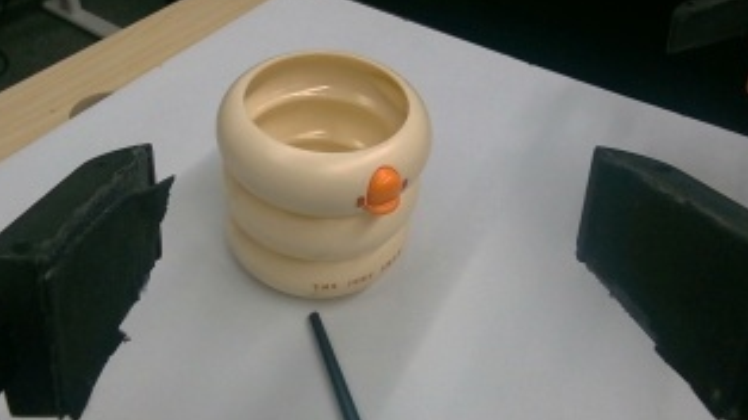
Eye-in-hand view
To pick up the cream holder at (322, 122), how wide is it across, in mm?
88 millimeters
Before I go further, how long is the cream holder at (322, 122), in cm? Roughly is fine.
12 centimeters
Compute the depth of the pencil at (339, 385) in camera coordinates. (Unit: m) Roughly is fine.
0.24 meters
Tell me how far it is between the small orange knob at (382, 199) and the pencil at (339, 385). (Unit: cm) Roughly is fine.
9 centimeters
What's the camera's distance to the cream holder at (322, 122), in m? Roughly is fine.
0.29 meters
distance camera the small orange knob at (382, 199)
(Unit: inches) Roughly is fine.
9 inches
